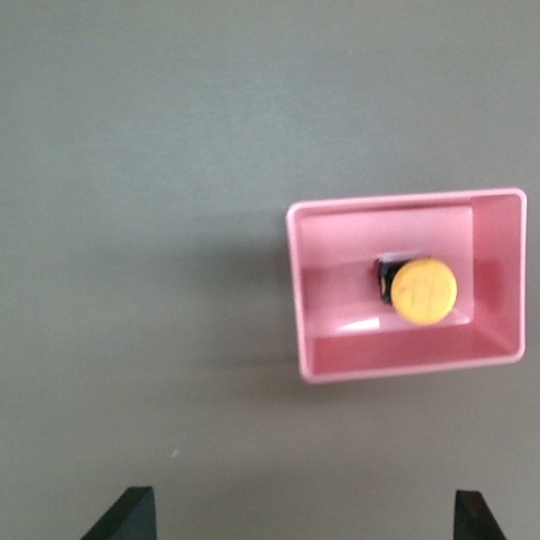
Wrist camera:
Camera-to-pink bin range? (in metres) Tell me briefly.
=> Estimated at 0.382 meters.
What's the grasp width for the yellow button? (in metres) Tell me briefly.
=> About 0.039 meters across.
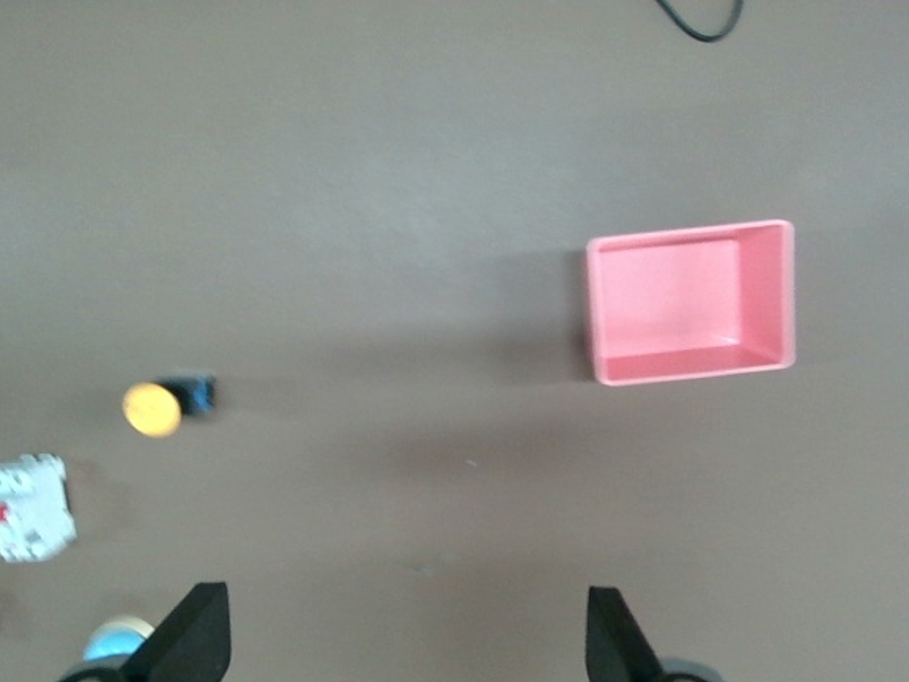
Camera-to-pink bin range? (in metres) Tell me briefly.
=> Estimated at 0.512 meters.
